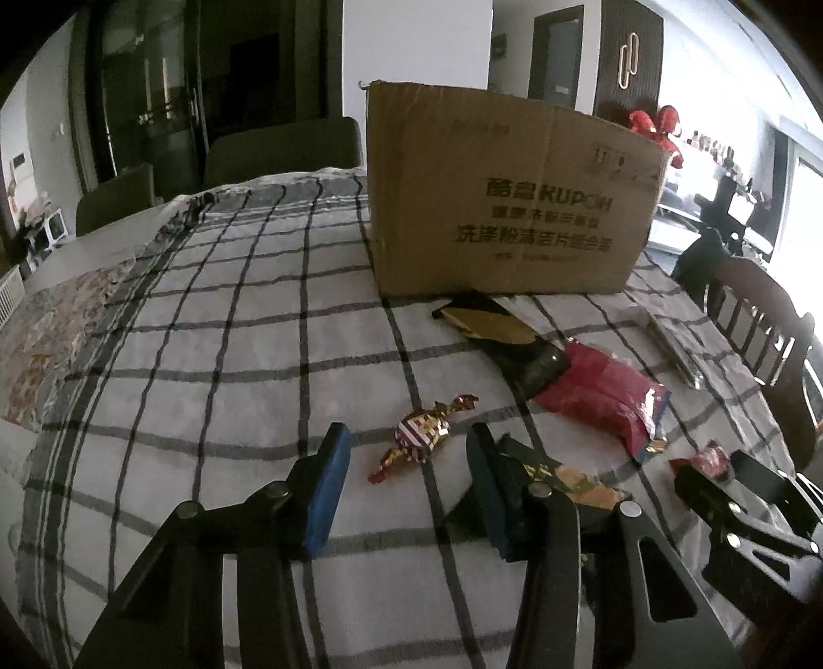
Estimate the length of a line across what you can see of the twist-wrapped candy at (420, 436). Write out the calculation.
Actual size ≈ 1.9 cm
Endpoints: (401, 419), (434, 449)
Size in pixels = √((434 - 401)² + (449 - 419)²) = 45 px
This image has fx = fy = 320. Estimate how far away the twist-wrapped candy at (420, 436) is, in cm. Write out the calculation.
Depth = focal length · actual size / size in pixels = 320 · 1.9 / 45 = 13.5 cm
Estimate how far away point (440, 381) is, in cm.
17.5
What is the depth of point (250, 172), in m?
0.54
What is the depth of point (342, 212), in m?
0.35
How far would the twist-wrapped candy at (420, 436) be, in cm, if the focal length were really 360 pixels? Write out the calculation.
Depth = focal length · actual size / size in pixels = 360 · 1.9 / 45 = 15.2 cm
